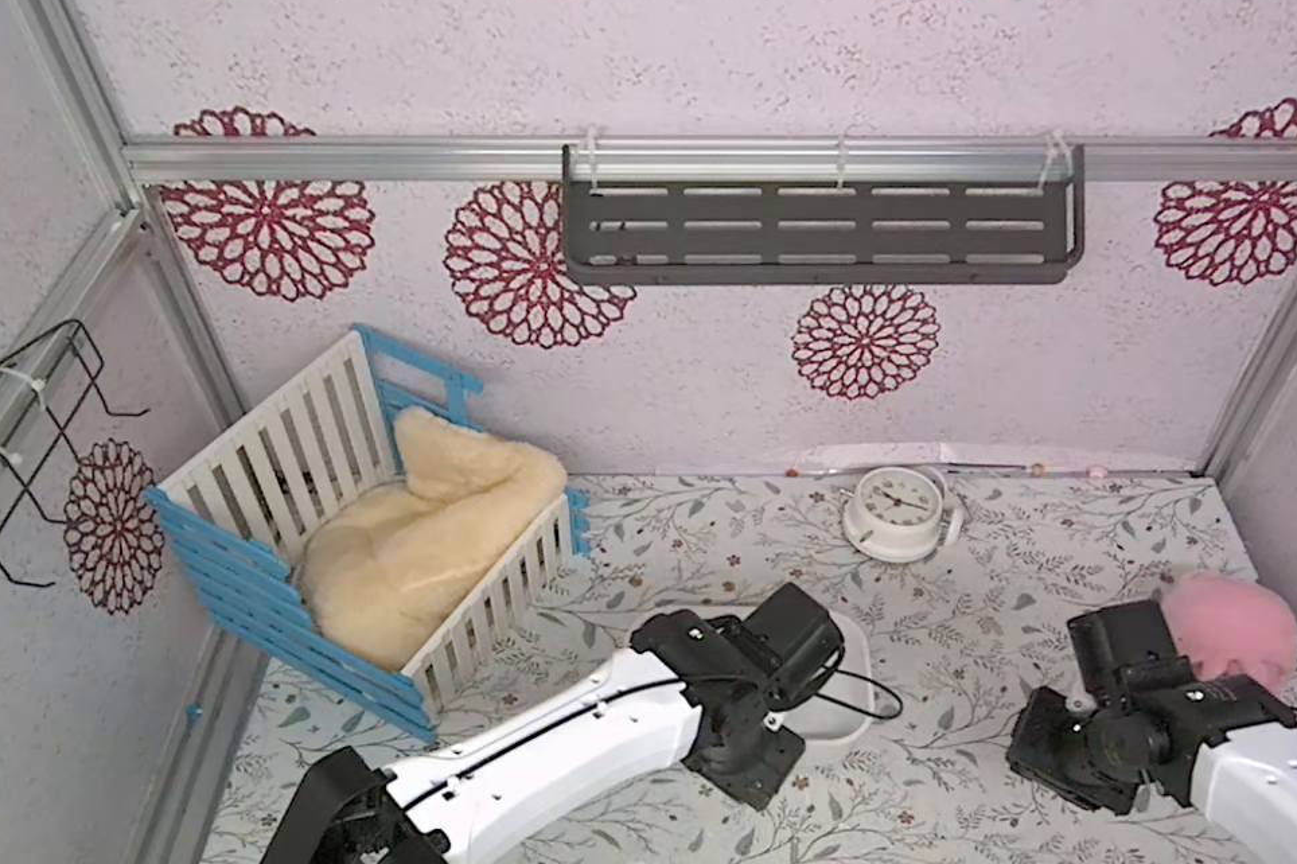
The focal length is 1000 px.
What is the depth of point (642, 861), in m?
0.93
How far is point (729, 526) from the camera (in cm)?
119.8
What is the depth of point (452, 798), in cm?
48.9
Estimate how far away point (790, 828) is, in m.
0.95
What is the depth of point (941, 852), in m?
0.93
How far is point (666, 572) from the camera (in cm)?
114.9
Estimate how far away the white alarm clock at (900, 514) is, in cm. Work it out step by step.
Real size ~ 13.8 cm
Endpoints: (840, 514), (959, 514)
Size in the image = 959 - 840 = 119 px
Distance from the camera = focal length * real size / size in the image = 1000 * 13.8 / 119 = 116.0 cm
